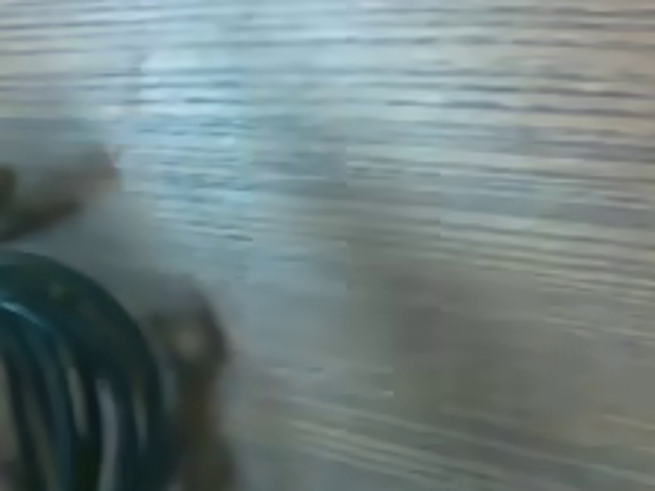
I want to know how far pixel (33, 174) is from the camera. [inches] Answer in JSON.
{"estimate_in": 9.1}

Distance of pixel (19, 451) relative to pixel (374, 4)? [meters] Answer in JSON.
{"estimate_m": 0.131}

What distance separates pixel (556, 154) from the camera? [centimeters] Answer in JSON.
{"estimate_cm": 16.5}

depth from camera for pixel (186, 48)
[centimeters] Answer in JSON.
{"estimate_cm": 20.9}

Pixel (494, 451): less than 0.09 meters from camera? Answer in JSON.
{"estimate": false}

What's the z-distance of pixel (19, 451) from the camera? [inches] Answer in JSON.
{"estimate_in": 8.8}

